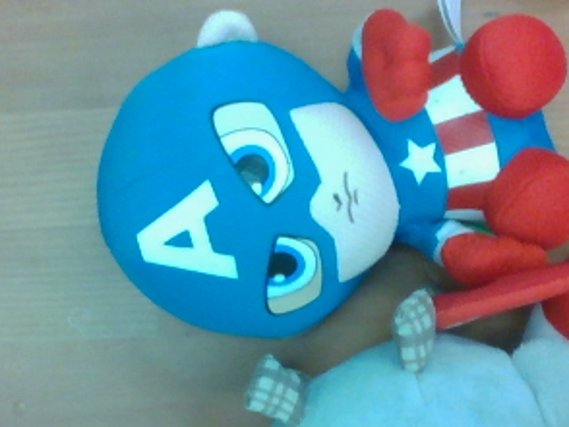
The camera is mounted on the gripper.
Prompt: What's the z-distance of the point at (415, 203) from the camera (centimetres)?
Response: about 40.5cm

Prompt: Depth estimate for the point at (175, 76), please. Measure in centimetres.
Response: about 38.4cm

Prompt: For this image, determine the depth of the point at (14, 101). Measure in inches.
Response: about 17.9in

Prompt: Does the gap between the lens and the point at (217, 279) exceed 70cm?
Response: no

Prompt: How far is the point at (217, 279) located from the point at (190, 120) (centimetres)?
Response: about 5.2cm

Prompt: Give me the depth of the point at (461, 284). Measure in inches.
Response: about 17.7in

